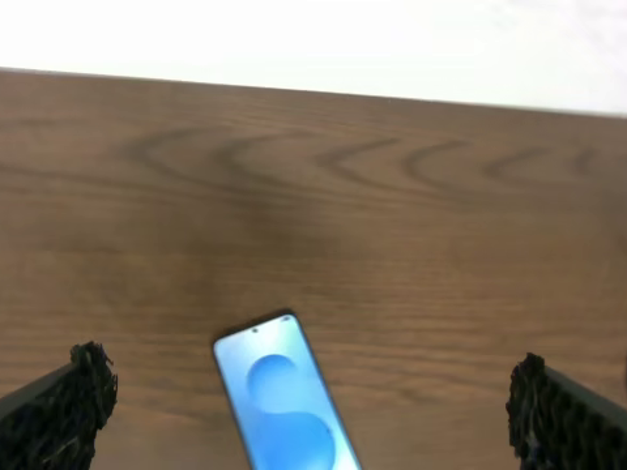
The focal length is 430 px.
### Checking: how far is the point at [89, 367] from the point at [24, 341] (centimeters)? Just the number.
29.0

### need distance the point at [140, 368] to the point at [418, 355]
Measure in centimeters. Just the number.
23.6

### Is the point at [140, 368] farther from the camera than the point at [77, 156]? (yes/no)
No

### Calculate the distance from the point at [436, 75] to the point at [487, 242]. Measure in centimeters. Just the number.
20.9

